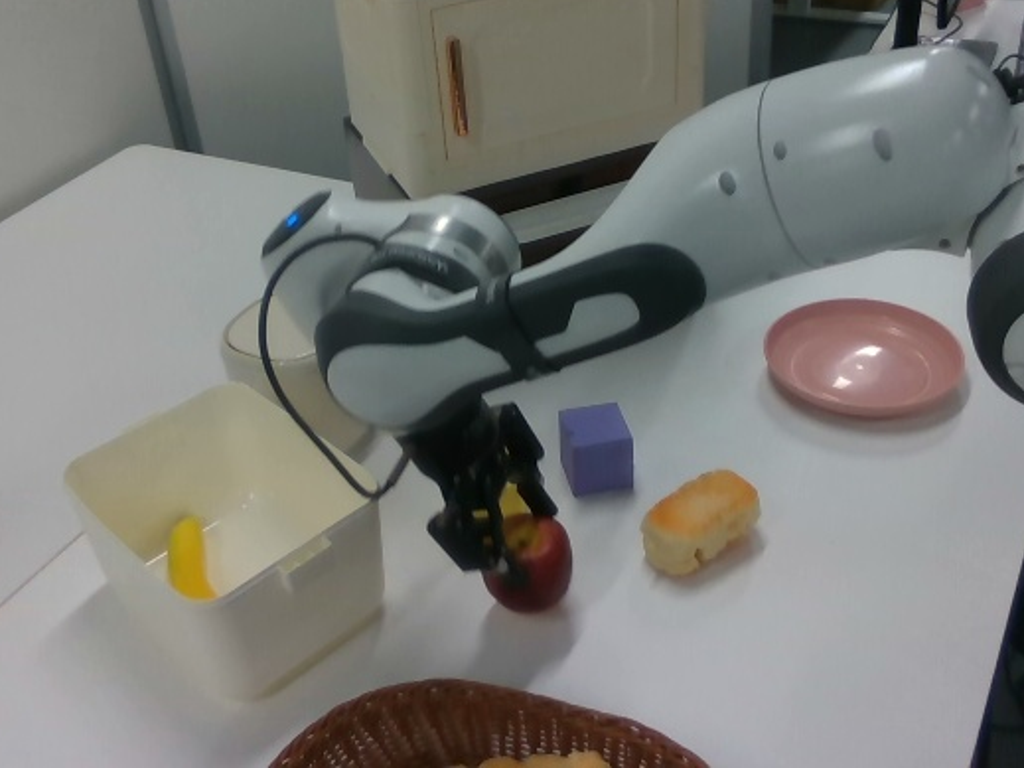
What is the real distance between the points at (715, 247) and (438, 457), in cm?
32.9
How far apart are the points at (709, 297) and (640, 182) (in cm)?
7.5
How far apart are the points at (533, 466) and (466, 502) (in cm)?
9.5
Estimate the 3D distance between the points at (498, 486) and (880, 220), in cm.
41.7
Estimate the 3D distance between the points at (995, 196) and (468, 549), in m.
0.47
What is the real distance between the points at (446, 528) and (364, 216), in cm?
25.0
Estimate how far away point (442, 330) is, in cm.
70.3
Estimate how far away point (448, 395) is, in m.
0.73
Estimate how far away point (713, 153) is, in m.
0.65
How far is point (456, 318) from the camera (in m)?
0.70
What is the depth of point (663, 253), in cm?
64.7
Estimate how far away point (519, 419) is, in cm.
99.1
